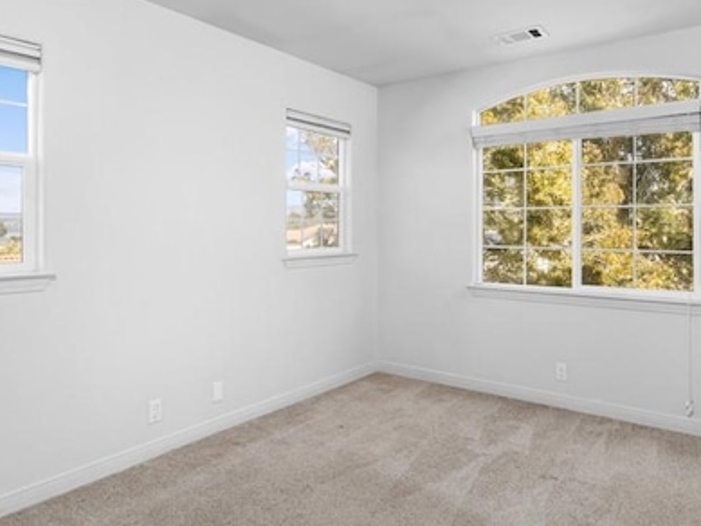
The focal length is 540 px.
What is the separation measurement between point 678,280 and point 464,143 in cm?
183

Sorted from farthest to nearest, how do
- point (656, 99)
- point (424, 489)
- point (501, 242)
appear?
point (501, 242)
point (656, 99)
point (424, 489)

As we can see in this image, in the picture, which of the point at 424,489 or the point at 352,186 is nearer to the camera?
the point at 424,489

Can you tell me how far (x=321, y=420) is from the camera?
372 centimetres

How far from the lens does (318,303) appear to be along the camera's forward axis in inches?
169

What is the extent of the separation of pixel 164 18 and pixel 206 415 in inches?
94.5

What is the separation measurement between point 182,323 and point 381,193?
218 cm

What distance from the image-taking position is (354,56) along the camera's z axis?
3.92 meters

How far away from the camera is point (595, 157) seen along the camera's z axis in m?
3.72

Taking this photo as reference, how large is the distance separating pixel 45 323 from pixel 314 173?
2.22 metres

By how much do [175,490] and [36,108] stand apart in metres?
1.99

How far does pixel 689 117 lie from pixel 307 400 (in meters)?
3.26

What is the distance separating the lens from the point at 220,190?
3498 mm

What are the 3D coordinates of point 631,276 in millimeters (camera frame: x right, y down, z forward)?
(1935, 89, 3622)

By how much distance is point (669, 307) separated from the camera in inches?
133

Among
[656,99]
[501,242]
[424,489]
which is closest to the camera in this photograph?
[424,489]

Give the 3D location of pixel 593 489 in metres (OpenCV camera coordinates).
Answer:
(1.21, 1.12, 2.69)

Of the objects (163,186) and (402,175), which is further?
(402,175)

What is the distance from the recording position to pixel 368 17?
3.15 metres

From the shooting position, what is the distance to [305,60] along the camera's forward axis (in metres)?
4.03

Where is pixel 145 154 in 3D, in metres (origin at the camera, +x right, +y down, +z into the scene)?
(-1.15, -0.62, 3.06)

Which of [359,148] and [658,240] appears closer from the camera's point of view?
[658,240]

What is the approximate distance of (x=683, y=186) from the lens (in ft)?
11.1
